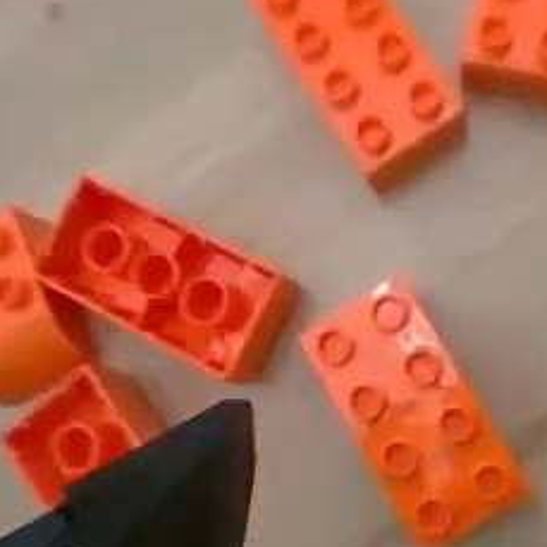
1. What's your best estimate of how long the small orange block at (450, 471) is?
~6.4 cm
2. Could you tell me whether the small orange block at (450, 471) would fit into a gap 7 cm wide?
yes
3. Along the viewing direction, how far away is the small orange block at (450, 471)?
~19.4 cm
